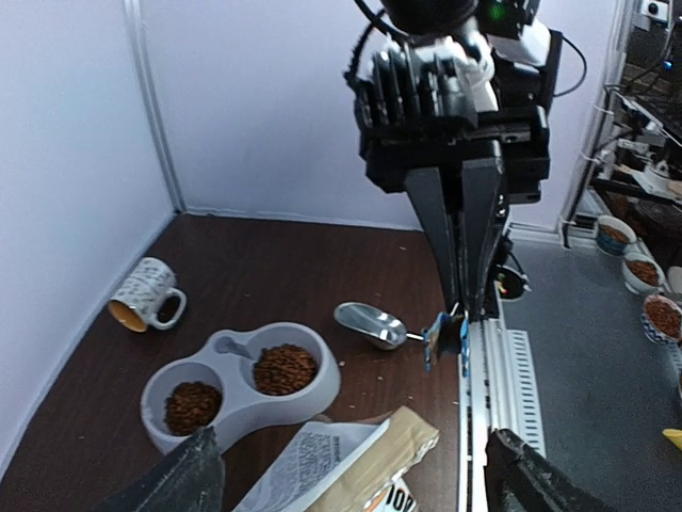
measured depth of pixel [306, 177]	32 inches
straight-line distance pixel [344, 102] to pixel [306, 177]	8 inches
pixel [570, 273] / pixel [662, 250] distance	35 inches
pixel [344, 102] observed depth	27 inches
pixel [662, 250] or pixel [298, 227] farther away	Pixel [662, 250]
